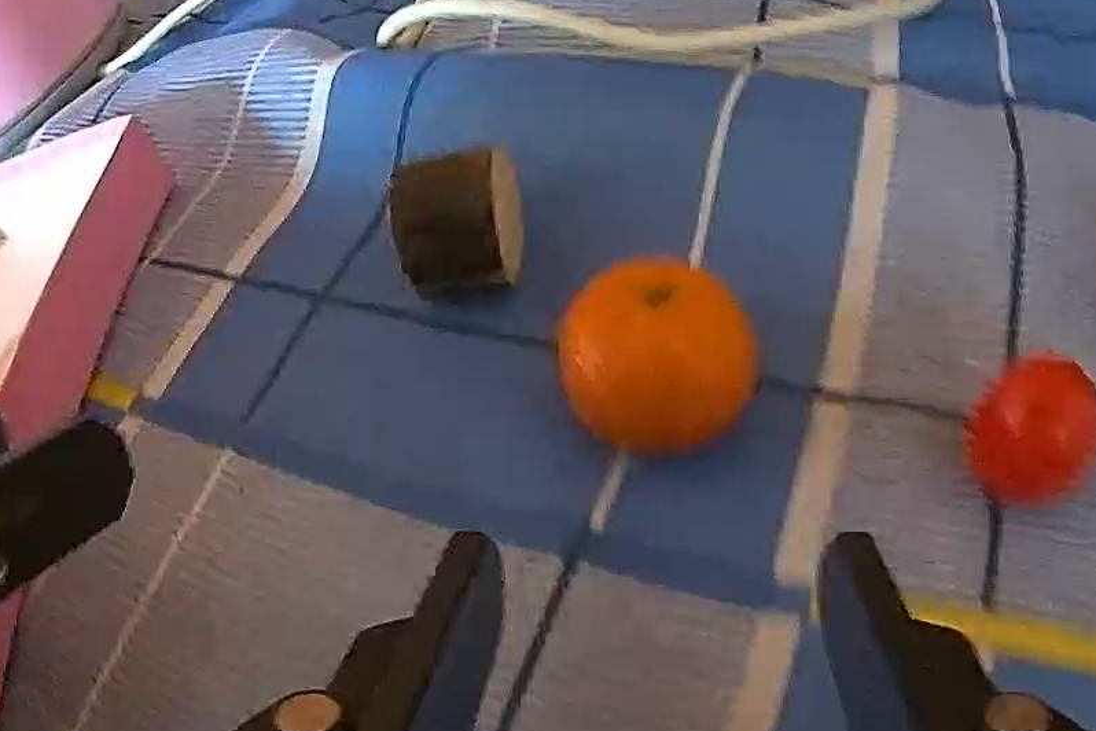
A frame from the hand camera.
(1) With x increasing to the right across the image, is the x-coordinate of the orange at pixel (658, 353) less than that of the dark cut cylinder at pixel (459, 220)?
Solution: no
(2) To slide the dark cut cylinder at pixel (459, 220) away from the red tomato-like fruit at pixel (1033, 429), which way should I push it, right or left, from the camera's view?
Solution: left
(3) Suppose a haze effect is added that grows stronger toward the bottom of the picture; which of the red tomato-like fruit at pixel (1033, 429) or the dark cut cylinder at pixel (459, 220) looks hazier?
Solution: the red tomato-like fruit
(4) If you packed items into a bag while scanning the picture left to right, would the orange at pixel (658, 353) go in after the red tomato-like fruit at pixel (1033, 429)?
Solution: no
